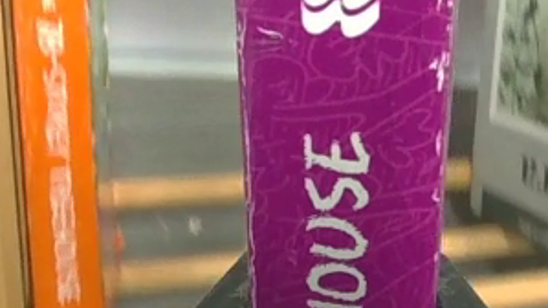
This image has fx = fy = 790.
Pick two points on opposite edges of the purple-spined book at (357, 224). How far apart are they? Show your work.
Actual size: about 2.3 cm
Endpoints: (247, 218), (440, 230)
Size in the image = sqrt((440 - 247)^2 + (230 - 218)^2) = 193 px
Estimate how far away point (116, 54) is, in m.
0.489
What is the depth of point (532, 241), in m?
0.417
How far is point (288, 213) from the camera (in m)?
0.091
